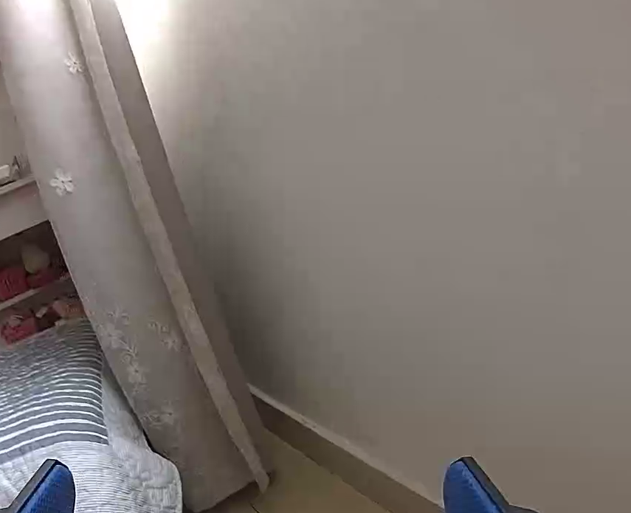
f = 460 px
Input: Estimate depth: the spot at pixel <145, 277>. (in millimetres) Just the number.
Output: 669
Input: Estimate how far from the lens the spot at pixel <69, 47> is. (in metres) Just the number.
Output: 0.58
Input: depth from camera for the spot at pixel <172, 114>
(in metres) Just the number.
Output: 0.90
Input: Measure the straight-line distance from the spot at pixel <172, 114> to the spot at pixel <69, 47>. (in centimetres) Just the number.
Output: 32
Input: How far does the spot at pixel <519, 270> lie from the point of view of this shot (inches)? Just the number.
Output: 16
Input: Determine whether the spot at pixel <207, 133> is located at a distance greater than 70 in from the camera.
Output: No.
